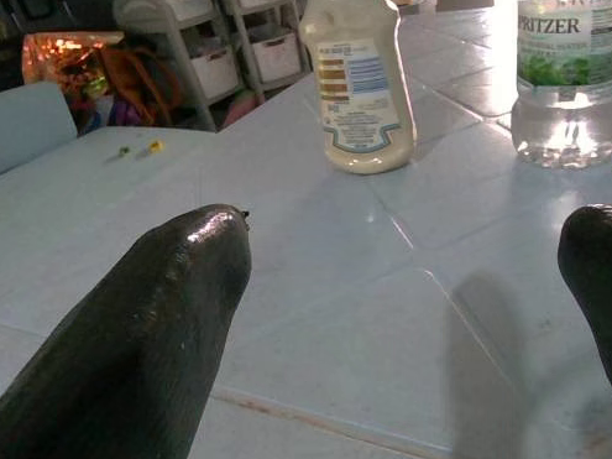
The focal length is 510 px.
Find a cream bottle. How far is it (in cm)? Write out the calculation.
Position in the image: (355, 55)
Edges: (311, 58), (398, 46)
Apparent span = sqrt((398 - 311)^2 + (58 - 46)^2) = 88 px
Real span ≈ 5.1 cm
Depth = focal length * real span / apparent span = 510 * 5.1 / 88 = 29.6 cm
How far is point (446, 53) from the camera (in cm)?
57.8
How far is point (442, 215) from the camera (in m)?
0.277
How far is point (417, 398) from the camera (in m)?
0.176
